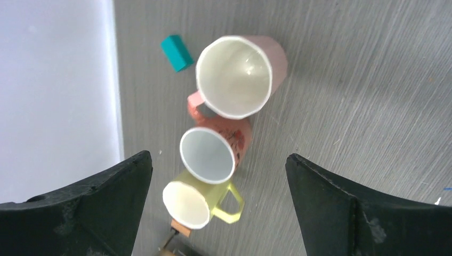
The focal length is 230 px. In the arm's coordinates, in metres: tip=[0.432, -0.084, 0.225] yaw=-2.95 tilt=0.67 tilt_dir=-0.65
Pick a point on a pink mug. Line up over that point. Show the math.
Pink mug: pixel (242, 61)
Where the gripper would land: (291, 91)
Gap right in the image ≈ -0.069 m
Gap up in the image ≈ 0.040 m
Image right, in the arm's axes = (cos(yaw), sin(yaw)) = (cos(-2.95), sin(-2.95)) = (-0.982, -0.190)
Image up, in the arm's axes = (-sin(yaw), cos(yaw)) = (0.190, -0.982)
Move = gap right * image right + gap up * image up = -0.069 * (-0.982, -0.190) + 0.040 * (0.190, -0.982) = (0.075, -0.026) m
New position = tip + move = (0.432, -0.084) + (0.075, -0.026) = (0.507, -0.110) m
Length of the move = sqrt(0.075^2 + (-0.026)^2) = 0.079 m
Already lined up (within 0.02 m)? 0.079 >= 0.02, so no
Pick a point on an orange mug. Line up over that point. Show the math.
Orange mug: pixel (209, 149)
Where the gripper would land: (291, 91)
Gap right in the image ≈ -0.096 m
Gap up in the image ≈ -0.082 m
Image right, in the arm's axes = (cos(yaw), sin(yaw)) = (cos(-2.95), sin(-2.95)) = (-0.982, -0.190)
Image up, in the arm's axes = (-sin(yaw), cos(yaw)) = (0.190, -0.982)
Move = gap right * image right + gap up * image up = -0.096 * (-0.982, -0.190) + (-0.082) * (0.190, -0.982) = (0.079, 0.099) m
New position = tip + move = (0.432, -0.084) + (0.079, 0.099) = (0.511, 0.015) m
Length of the move = sqrt(0.079^2 + 0.099^2) = 0.127 m
Already lined up (within 0.02 m)? 0.127 >= 0.02, so no
